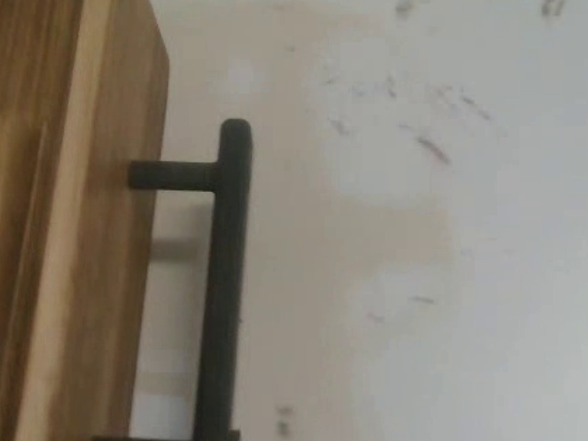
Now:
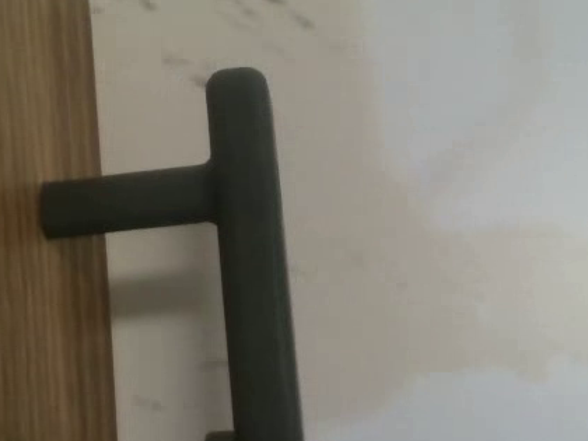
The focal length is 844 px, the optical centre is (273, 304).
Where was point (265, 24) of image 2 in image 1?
[467, 113]
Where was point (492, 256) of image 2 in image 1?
out of view
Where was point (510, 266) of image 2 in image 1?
out of view
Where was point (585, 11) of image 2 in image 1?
out of view
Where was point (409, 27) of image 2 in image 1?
[554, 127]
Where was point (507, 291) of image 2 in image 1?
out of view
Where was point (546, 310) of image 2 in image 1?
out of view
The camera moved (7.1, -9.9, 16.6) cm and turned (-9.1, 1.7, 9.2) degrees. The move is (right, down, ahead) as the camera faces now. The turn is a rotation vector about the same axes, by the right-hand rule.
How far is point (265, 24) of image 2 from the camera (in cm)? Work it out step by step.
In image 1: (467, 113)
Lens distortion: small
Without the rotation = (467, 113) rotated by (9.1, -1.7, -9.2) degrees = (405, -61)
Shift in x = 405 - 265 = 140 px
Pixels from centre = 405 - 273 = 132 px
Depth = (focal length · move right - pixels from centre · move ahead) / shift = (844 · 7.1 - 132 · 16.6) / 140 = (5992.4 - 2191.2) / 140 = 3801.2 / 140 = 27.2 cm
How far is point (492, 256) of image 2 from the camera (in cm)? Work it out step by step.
In image 1: out of view, so can't triangulate
Estimated depth ≈ 25.5 cm
